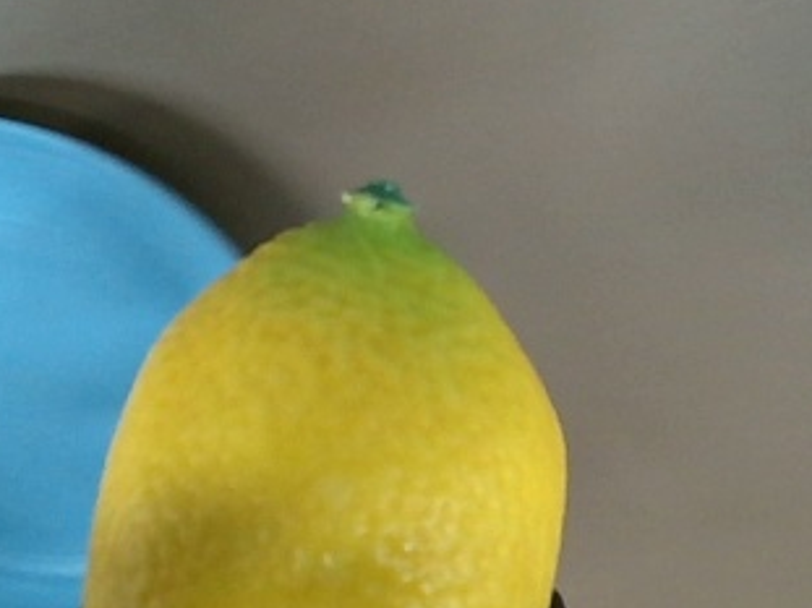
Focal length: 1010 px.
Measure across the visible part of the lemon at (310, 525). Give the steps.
Physical size ≈ 6.2 cm
Edges: (105, 481), (552, 578)
Apparent size = √((552 − 105)² + (578 − 481)²) = 457 px
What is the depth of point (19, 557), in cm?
36.2
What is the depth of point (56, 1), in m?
0.28
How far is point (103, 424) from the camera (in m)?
0.34
